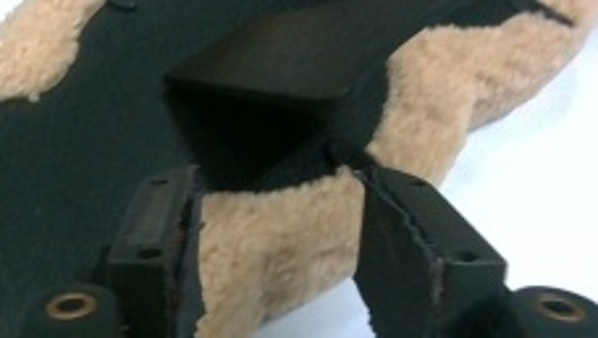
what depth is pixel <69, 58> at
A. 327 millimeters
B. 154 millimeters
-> B.
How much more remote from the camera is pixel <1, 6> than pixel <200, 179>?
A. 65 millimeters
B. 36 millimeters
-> A.
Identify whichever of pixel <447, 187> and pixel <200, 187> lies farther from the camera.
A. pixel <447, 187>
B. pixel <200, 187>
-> A.
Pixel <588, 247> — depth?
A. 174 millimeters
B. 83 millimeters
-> A.
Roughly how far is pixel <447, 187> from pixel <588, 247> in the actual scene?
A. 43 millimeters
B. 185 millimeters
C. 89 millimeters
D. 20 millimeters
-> A.
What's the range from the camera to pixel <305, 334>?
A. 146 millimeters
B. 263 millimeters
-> A.
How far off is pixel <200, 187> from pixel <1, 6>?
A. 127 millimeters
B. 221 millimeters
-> A.
